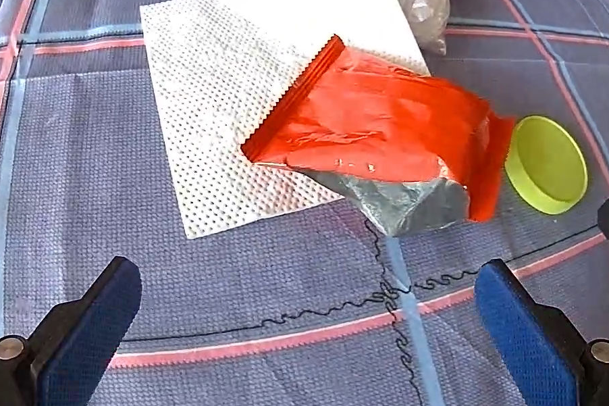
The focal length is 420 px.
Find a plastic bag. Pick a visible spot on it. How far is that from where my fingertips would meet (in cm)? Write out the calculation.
Where the fingertips would meet: at (302, 257), depth ≈ 13.1 cm
Plastic bag: at (416, 147), depth ≈ 14.9 cm
Ahead = object depth - fingertip depth = 14.9 - 13.1 = 1.8 cm
Right of the fingertips ≈ 4.2 cm
Down from the fingertips ≈ -3.5 cm
Distance = √(ahead² + right² + down²) = √(1.8² + 4.2² + (-3.5)²) = 5.8 cm
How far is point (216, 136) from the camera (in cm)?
17.7
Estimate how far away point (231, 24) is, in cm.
21.3
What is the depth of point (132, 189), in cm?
15.9
